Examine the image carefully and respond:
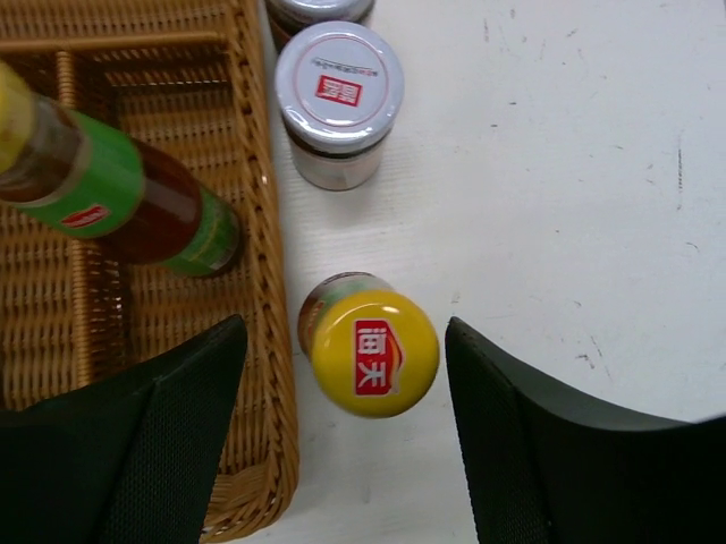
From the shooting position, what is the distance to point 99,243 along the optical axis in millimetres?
165

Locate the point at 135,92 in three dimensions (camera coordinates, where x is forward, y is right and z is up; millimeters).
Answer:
(286, -148, 121)

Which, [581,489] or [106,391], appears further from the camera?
[106,391]

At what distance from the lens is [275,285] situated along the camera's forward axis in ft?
0.773

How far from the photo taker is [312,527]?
0.955 ft

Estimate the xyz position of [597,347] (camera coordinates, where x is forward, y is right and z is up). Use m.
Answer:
(0.310, 0.165, -0.048)

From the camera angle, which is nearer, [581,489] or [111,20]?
[581,489]

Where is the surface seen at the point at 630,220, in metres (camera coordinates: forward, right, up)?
(0.316, 0.191, 0.042)

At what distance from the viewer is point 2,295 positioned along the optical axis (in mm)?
274

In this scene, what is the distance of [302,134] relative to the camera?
0.687 feet

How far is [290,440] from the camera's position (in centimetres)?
23.3

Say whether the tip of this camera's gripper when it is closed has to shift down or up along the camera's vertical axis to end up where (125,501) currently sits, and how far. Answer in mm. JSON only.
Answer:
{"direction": "down", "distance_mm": 21}

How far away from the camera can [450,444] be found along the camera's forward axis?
0.300 metres

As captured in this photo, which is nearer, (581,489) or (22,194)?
(581,489)

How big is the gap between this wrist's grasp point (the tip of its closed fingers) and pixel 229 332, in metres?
0.038

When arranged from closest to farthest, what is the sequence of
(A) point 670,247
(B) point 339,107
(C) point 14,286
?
(B) point 339,107 < (C) point 14,286 < (A) point 670,247

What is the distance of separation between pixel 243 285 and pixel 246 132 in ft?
0.320

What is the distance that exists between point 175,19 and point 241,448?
28.3 cm

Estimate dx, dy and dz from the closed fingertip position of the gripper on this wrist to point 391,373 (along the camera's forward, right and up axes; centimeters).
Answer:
(-4.0, 1.3, -0.7)

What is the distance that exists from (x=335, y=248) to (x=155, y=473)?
0.733 feet

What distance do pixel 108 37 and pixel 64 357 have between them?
0.624 ft

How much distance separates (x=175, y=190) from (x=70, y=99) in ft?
0.370

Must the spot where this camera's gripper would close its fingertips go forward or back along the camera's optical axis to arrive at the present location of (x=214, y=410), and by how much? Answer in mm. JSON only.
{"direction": "back", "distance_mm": 32}

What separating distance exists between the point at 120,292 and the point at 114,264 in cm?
1.8

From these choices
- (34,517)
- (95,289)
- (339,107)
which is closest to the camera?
(34,517)

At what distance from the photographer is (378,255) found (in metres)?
0.301

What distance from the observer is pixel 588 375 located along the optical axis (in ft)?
1.014
